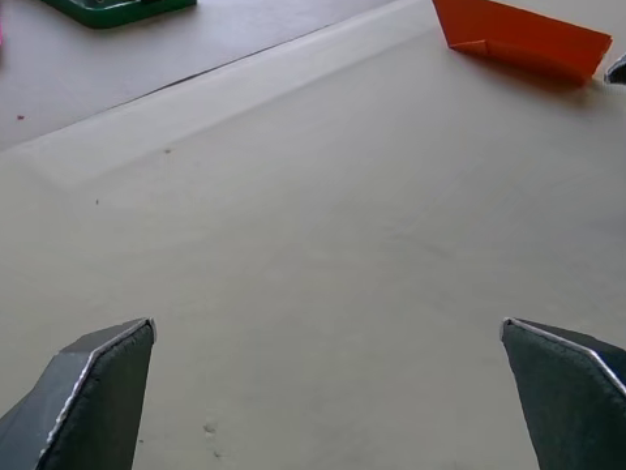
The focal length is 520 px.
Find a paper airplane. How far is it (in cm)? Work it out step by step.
Location: (488, 29)
Edge pixels: (439, 15), (600, 62)
Apparent size = √((600 − 439)² + (62 − 15)²) = 168 px
True size ≈ 12.3 cm
Distance = focal length × true size ÷ apparent size = 520 × 12.3 ÷ 168 = 38.1 cm
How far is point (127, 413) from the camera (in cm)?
8.4
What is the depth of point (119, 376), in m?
0.081
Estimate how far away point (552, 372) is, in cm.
8.5
